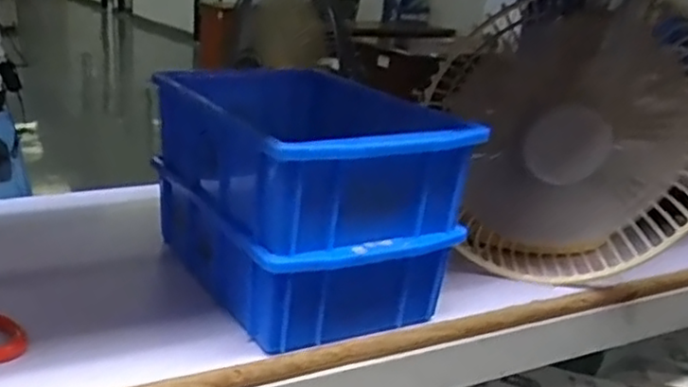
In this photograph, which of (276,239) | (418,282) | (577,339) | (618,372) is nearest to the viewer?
(276,239)

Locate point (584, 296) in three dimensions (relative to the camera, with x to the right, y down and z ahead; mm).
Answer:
(166, 75, 505)

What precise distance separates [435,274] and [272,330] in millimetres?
109

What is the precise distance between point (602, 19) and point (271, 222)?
277mm

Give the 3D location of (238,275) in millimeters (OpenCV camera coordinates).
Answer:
(-61, 48, 389)

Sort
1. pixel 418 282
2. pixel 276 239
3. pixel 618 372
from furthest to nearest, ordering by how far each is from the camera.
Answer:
pixel 618 372
pixel 418 282
pixel 276 239

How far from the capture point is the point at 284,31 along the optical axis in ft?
3.77

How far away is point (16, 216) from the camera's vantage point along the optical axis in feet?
1.58

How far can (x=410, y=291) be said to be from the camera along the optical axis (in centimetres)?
41.7

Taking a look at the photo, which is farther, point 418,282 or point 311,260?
point 418,282

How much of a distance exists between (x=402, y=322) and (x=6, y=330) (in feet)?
0.76

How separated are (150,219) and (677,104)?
0.37 meters

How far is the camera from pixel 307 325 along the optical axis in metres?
0.38

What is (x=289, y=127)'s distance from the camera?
514mm

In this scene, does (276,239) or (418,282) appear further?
(418,282)

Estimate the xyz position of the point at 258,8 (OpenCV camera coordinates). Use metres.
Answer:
(-0.148, -0.305, 1.180)

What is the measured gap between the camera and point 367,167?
36.1 cm

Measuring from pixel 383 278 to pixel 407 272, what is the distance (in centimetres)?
1.6

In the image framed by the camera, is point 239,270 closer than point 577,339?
Yes

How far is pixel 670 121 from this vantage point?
0.51 metres

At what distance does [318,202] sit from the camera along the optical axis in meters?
0.35

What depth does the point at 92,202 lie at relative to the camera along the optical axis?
19.70 inches

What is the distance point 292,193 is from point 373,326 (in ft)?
0.37
